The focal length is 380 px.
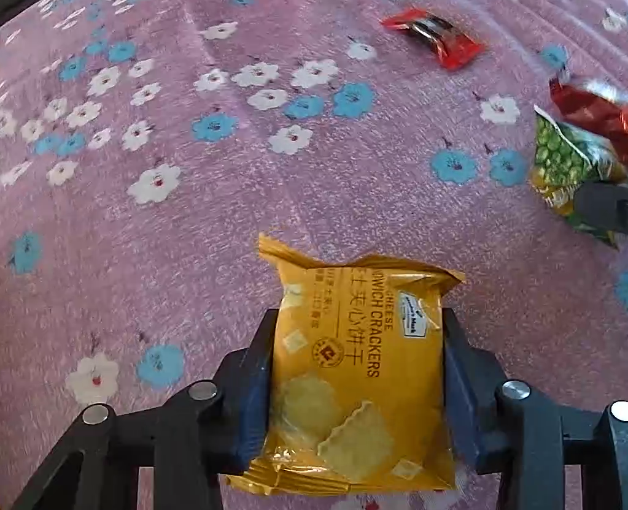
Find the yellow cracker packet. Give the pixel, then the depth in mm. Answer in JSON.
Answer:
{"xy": [356, 370], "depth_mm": 95}

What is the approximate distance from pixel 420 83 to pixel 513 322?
13.7cm

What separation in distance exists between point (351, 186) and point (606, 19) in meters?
0.313

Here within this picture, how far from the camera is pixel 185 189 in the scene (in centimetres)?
16.4

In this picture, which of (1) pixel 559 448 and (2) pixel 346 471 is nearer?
(1) pixel 559 448

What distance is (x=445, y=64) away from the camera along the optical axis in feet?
0.634

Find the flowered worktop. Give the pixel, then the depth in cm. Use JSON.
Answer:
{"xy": [255, 186], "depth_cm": 16.2}

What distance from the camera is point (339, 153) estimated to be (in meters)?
0.167

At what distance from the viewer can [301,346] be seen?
3.86 inches

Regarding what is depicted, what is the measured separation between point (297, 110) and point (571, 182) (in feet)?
0.437

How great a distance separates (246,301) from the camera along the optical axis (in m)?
0.138

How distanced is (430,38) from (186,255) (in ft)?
0.606

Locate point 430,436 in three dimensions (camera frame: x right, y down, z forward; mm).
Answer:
(30, 50, 90)

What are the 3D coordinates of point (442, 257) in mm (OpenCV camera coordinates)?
(49, 1, 139)

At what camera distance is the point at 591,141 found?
0.367 ft

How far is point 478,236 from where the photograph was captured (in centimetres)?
14.2

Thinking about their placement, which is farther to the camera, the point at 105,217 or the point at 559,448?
the point at 105,217

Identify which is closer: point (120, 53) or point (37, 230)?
point (37, 230)

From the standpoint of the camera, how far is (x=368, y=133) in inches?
6.75
